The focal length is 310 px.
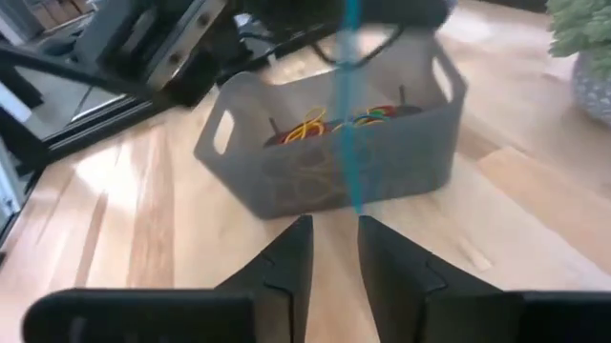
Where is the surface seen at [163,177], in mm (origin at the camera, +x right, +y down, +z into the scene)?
(-175, 3, 375)

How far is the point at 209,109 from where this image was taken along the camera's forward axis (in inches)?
18.53

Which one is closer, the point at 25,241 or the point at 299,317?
the point at 299,317

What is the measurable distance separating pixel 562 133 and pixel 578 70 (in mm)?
48

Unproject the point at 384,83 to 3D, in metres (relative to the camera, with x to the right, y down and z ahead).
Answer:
(0.078, -0.094, 0.317)

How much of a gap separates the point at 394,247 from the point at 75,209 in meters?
0.437

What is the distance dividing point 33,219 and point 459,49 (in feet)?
1.911

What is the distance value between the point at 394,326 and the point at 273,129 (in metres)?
0.305

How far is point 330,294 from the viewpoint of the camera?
0.211 metres

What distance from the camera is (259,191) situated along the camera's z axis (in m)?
0.249

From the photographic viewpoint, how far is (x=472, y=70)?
1.117 feet

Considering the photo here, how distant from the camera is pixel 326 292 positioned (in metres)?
0.213

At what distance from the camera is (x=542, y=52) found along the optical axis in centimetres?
32.5

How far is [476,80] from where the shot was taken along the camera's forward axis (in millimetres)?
327

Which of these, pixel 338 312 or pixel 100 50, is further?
pixel 338 312

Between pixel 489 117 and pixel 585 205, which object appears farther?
pixel 489 117

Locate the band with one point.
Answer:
(312, 127)

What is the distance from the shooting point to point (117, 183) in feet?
1.309
